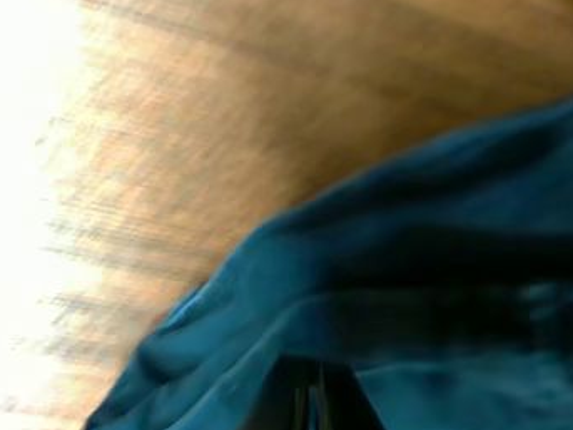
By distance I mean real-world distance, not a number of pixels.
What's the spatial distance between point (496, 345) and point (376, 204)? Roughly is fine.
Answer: 4 cm or so.
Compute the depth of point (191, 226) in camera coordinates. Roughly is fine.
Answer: Somewhere near 10 cm.
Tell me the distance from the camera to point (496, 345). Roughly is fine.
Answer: Estimated at 12 cm.
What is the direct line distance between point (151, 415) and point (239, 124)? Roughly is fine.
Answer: Just about 6 cm.
